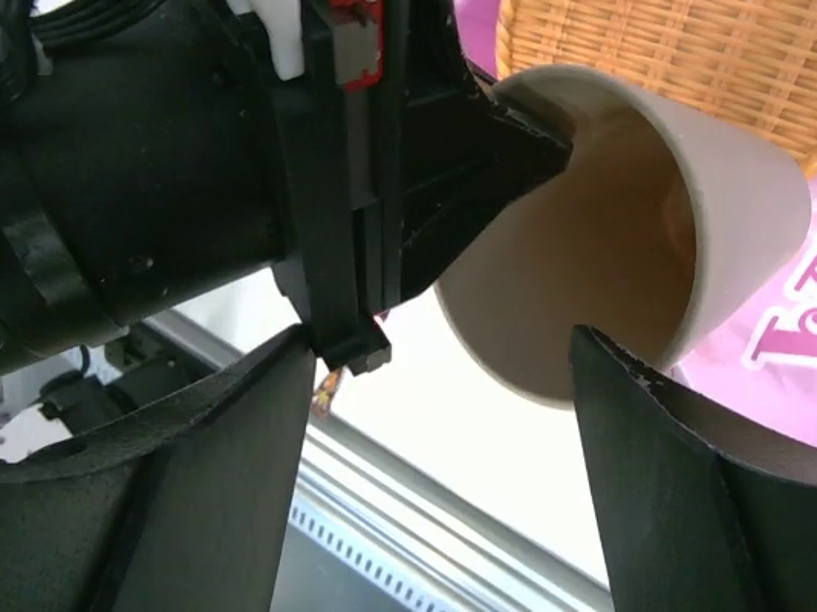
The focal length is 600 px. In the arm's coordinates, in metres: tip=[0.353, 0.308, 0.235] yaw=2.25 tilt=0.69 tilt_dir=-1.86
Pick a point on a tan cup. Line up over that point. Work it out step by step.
Tan cup: pixel (618, 228)
Where the gripper would land: (517, 263)
Error right in the image ~ 0.024 m
Error up in the image ~ 0.003 m
Image right, in the arm's axes = (cos(yaw), sin(yaw)) = (cos(2.25), sin(2.25)) = (-0.628, 0.778)
Image up, in the arm's axes = (-sin(yaw), cos(yaw)) = (-0.778, -0.628)
Move = error right * image right + error up * image up = 0.024 * (-0.628, 0.778) + 0.003 * (-0.778, -0.628) = (-0.017, 0.017) m
Target = tip + move = (0.353, 0.308) + (-0.017, 0.017) = (0.336, 0.325) m
Length of the move = sqrt((-0.017)**2 + 0.017**2) = 0.024 m
Lined up to begin with (within 0.02 m)? 0.024 >= 0.02, so no
